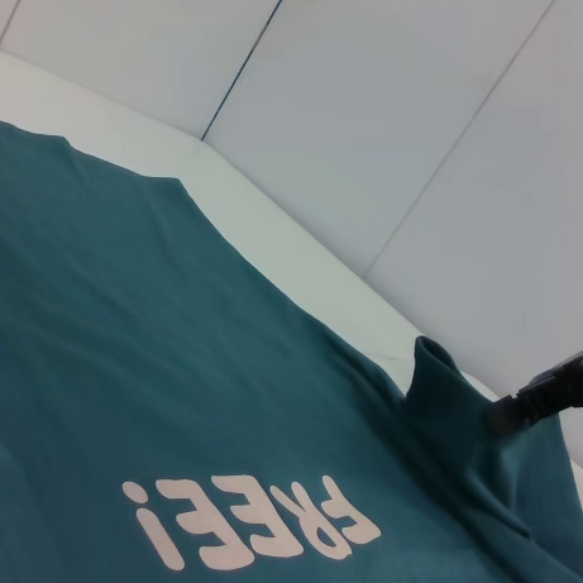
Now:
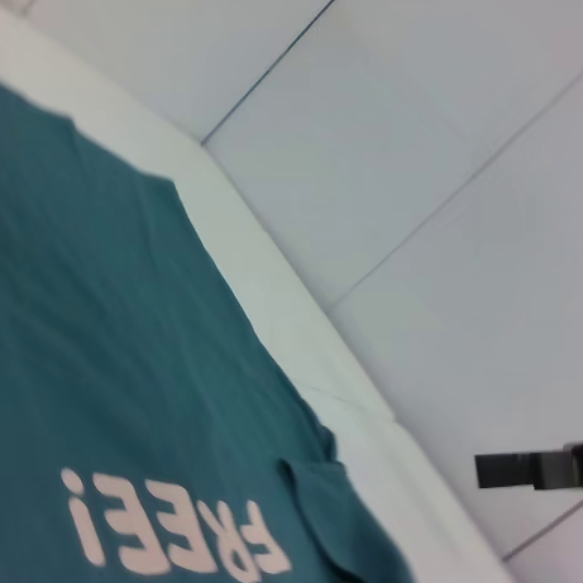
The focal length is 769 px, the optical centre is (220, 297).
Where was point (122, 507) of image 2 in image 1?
[192, 508]
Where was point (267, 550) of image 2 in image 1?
[353, 521]
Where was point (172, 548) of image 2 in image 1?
[253, 538]
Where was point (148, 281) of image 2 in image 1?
[173, 280]
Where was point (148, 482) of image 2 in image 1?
[214, 478]
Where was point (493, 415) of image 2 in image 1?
[558, 341]
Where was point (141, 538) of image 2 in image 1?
[218, 534]
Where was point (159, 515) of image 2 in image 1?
[233, 508]
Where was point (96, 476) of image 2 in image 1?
[159, 482]
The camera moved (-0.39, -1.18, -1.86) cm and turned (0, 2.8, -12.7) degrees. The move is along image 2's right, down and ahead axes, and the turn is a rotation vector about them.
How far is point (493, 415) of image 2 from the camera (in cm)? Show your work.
In image 1: (558, 341)
Lens distortion: small
Corrected for the turn = (558, 341) rotated by (0, -2.8, 12.7) degrees = (497, 408)
Disparity in y = 408 - 415 = -7 px, too small to triangulate
Depth by eye ≈ 87.7 cm
